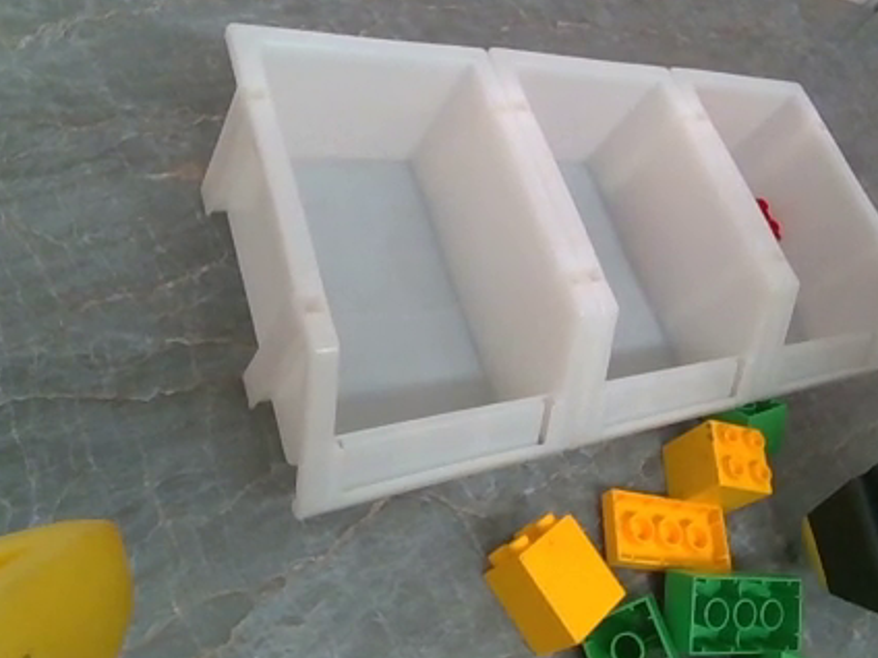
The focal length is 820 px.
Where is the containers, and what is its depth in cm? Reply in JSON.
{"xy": [541, 234], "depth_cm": 34.0}
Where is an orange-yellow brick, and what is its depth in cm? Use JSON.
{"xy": [555, 580], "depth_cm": 30.9}
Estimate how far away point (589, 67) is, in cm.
42.0
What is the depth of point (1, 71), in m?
0.342
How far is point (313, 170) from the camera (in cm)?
39.1
